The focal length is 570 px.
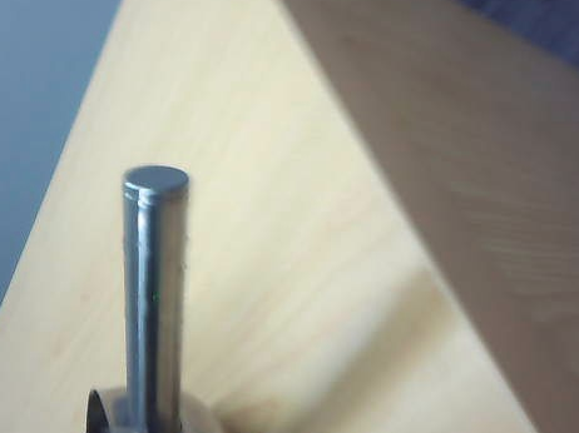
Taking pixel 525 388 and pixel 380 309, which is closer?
pixel 525 388

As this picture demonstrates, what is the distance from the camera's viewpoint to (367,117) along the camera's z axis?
228 mm

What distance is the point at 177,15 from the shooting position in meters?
0.374

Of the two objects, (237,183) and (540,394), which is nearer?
(540,394)

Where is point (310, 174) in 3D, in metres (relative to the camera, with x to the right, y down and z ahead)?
(0.008, -0.017, 0.231)

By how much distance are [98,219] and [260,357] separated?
0.253 meters

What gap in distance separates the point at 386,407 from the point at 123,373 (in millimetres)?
225

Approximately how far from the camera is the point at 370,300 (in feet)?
0.636

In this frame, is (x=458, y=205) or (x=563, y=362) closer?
(x=563, y=362)

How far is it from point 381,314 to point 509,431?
5.3 cm

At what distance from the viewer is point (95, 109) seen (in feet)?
1.631

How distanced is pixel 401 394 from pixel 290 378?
0.185 feet

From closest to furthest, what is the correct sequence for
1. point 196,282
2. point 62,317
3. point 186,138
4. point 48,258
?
point 196,282 → point 186,138 → point 62,317 → point 48,258

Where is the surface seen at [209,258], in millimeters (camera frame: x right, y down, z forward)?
(-41, 21, 289)

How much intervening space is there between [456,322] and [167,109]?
0.255 metres

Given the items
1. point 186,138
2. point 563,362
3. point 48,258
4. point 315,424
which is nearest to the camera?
point 563,362

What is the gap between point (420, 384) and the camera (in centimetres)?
17.2

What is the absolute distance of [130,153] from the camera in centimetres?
40.7

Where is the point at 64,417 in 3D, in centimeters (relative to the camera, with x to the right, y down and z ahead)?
(-17.6, 15.8, 43.6)

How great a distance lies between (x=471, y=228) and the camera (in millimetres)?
203

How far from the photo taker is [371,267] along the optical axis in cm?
19.6

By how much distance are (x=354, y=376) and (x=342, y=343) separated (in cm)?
1.2

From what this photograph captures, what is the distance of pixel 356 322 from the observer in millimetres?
197
